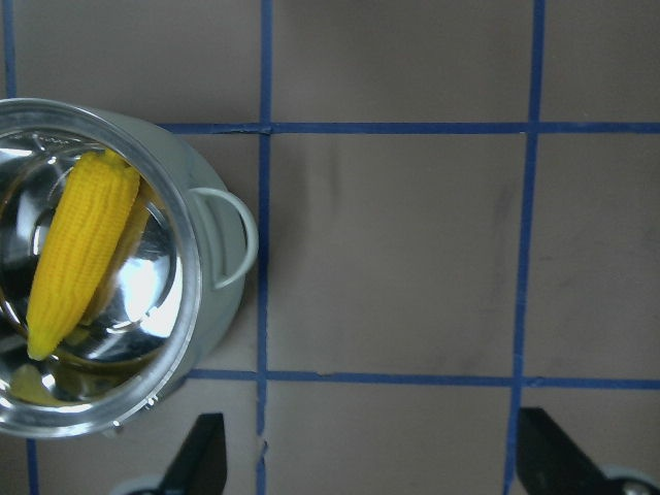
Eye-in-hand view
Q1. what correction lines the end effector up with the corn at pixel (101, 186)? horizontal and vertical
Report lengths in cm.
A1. To center the corn at pixel (101, 186) on the tool axis, the gripper moves 19.1cm left and 8.4cm up.

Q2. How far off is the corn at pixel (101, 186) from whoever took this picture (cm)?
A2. The distance from the camera to the corn at pixel (101, 186) is 36.7cm.

